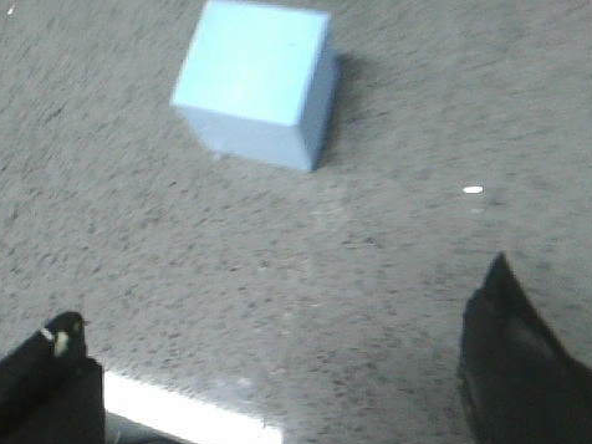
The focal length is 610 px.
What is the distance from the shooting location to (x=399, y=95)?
32.7 cm

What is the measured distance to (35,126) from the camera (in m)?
0.352

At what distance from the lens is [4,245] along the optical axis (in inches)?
13.14

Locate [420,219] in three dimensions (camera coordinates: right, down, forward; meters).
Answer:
(0.061, -0.001, 0.307)

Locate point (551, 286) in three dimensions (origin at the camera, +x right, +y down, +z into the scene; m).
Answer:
(0.116, 0.029, 0.290)

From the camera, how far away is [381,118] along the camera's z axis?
325mm

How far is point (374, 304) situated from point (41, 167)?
0.660 ft

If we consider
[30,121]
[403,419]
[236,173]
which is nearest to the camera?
[403,419]

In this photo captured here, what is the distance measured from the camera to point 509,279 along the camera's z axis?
0.106 metres

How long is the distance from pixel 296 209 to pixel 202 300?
0.219 ft

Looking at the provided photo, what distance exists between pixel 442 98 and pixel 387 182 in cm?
5.4

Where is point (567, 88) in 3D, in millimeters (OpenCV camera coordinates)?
(136, -67, 315)

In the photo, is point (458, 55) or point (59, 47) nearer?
point (458, 55)

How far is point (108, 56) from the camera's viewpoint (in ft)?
1.176

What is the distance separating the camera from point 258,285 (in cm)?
30.9

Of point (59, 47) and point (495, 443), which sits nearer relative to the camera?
point (495, 443)

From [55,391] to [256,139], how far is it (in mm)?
211

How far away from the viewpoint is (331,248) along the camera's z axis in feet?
1.014

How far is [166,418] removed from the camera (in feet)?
0.977

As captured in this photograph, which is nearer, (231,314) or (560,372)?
(560,372)

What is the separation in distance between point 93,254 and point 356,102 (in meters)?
0.163

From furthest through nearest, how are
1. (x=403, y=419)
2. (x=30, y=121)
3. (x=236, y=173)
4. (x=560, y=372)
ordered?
1. (x=30, y=121)
2. (x=236, y=173)
3. (x=403, y=419)
4. (x=560, y=372)

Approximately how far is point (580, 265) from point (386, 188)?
0.308ft
